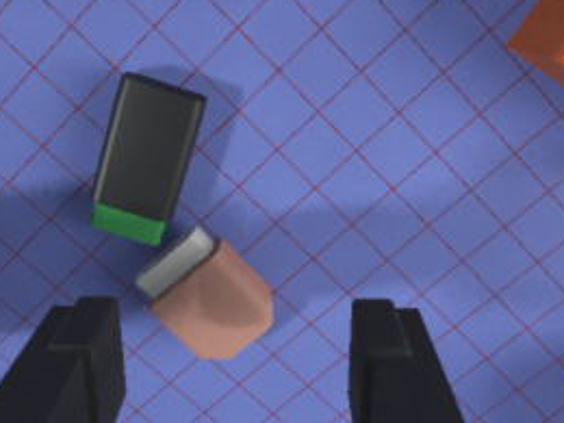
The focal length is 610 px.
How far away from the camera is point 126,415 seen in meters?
0.193

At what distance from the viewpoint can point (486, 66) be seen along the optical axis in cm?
15.6

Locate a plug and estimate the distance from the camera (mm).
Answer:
[207, 296], 164 mm

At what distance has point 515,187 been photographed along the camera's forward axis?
0.551 feet

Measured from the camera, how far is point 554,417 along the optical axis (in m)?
0.195

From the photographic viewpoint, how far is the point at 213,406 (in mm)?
192

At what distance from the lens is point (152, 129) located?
15.0 cm

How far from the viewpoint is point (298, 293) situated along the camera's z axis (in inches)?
7.04
